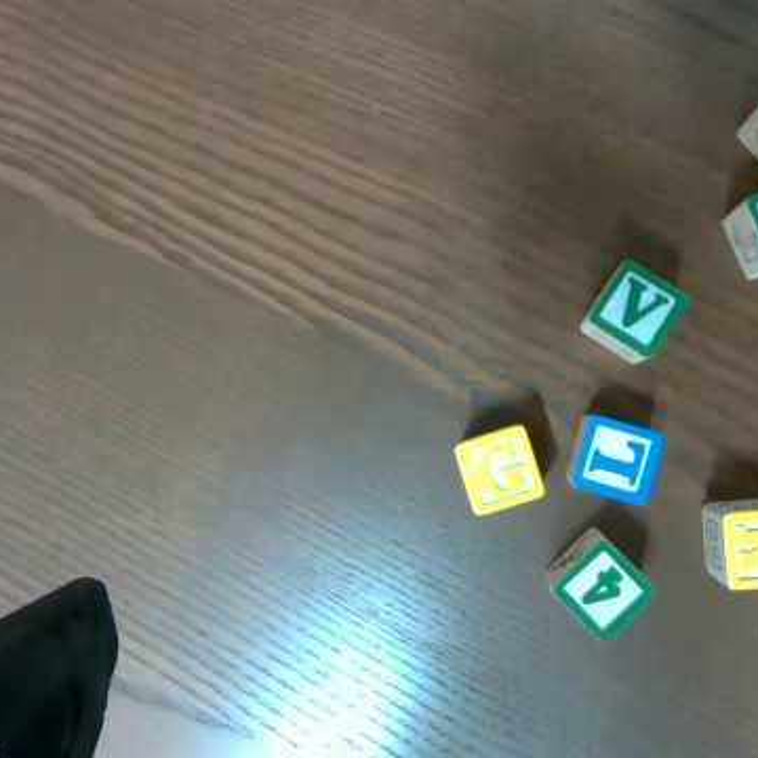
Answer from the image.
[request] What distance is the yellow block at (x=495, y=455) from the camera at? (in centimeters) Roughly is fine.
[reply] 28 centimeters
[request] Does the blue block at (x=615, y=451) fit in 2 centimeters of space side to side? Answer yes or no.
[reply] no
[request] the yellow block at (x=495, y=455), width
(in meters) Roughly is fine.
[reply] 0.03 meters
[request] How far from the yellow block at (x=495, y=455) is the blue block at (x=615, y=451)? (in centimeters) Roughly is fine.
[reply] 5 centimeters
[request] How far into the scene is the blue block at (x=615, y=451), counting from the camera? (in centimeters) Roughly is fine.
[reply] 27 centimeters
